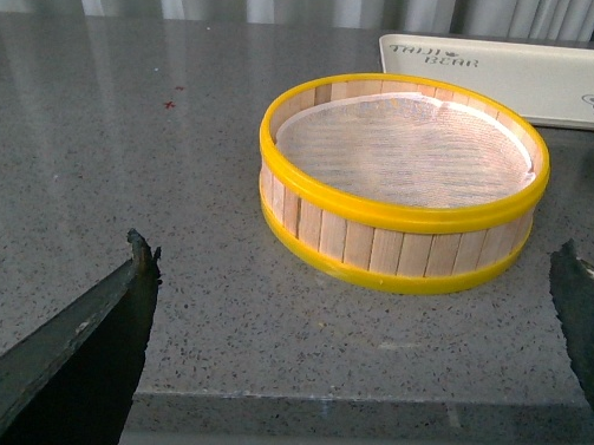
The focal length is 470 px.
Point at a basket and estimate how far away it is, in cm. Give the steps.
Position in the image: (385, 244)
Opposite edges: (262, 164), (537, 203)
Apparent span = √((537 − 262)² + (203 − 164)²) = 278 px
Real span ≈ 18.3 cm
Distance from the camera = focal length × real span / apparent span = 470 × 18.3 / 278 = 30.9 cm
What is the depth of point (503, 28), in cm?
77.4
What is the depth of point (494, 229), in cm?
29.1
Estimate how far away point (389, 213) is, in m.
0.28
